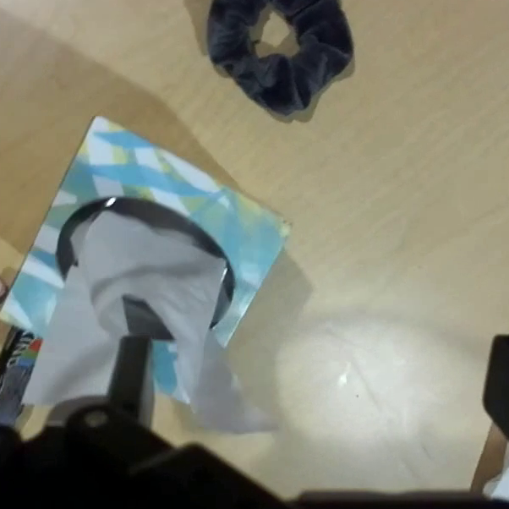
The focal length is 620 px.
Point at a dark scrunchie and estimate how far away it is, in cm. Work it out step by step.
Position in the image: (281, 79)
Edge pixels: (209, 54), (352, 54)
Size in the image = 352 - 209 = 143 px
True size ~ 9.2 cm
Distance from the camera = focal length * true size / size in the image = 620 * 9.2 / 143 = 39.9 cm
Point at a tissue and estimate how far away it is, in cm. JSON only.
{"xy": [141, 263], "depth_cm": 23.9}
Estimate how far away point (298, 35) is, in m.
0.404
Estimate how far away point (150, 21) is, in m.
0.401
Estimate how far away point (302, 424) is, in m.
0.485
